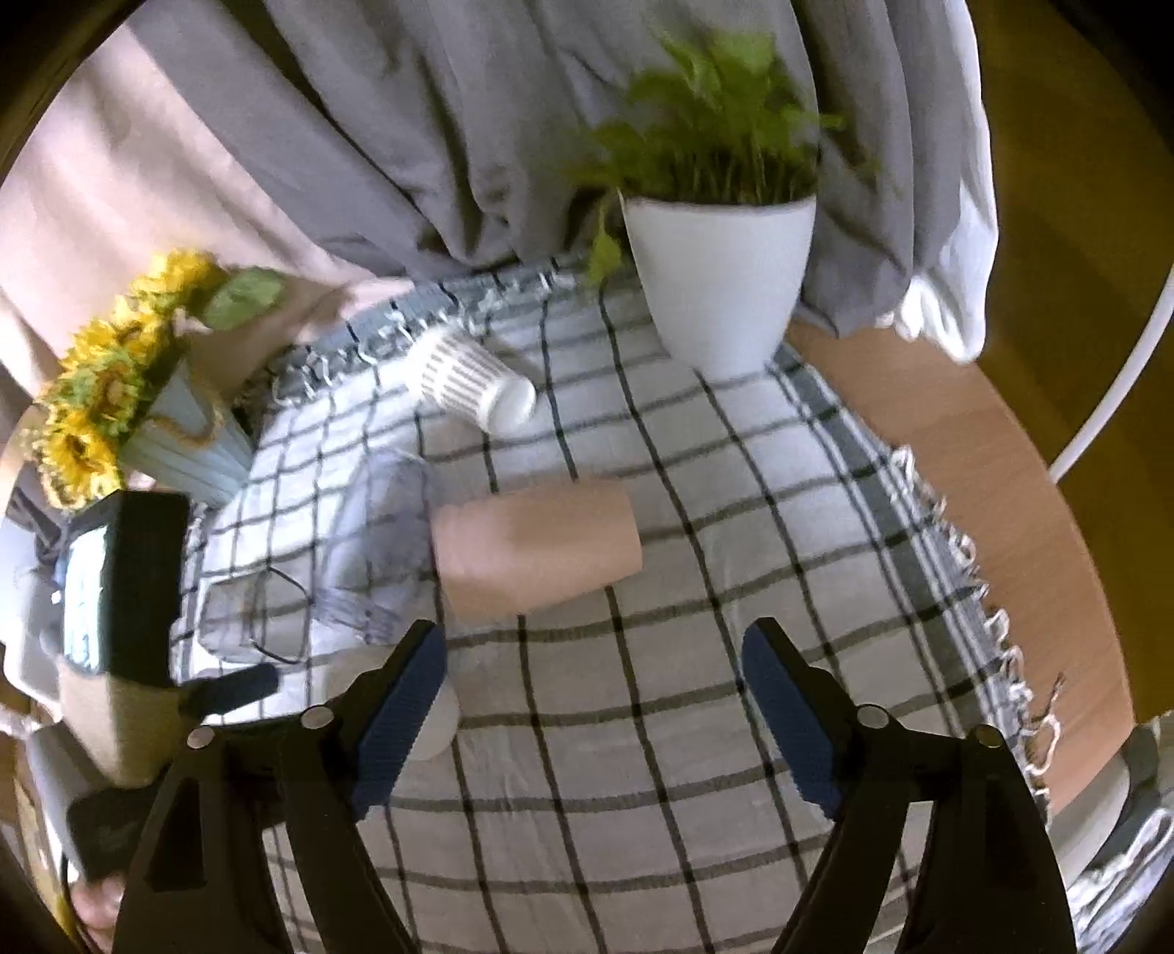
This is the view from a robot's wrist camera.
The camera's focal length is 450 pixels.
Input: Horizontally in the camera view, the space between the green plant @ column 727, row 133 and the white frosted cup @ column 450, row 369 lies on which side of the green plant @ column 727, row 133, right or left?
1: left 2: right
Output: 1
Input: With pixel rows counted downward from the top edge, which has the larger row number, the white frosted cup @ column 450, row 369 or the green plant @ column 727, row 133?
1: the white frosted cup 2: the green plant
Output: 1
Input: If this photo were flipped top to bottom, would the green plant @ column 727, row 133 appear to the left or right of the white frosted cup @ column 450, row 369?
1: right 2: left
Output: 1
